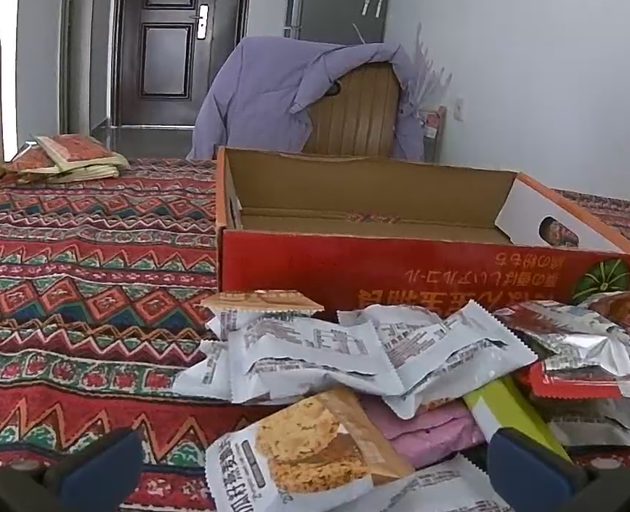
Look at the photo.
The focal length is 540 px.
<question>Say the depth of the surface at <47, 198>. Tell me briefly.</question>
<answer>Estimated at 54.3 centimetres.</answer>
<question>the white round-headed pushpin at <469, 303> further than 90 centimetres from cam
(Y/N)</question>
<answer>I don't see any white round-headed pushpin in this image.</answer>
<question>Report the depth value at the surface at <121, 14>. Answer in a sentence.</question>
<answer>The surface at <121, 14> sits about 417.9 centimetres away.</answer>
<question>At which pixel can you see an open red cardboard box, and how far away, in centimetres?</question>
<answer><417, 259>, 33.7 centimetres</answer>
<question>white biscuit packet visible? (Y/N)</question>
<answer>Y</answer>
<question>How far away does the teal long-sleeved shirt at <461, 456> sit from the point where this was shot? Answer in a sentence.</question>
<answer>I can't find the teal long-sleeved shirt in this picture.</answer>
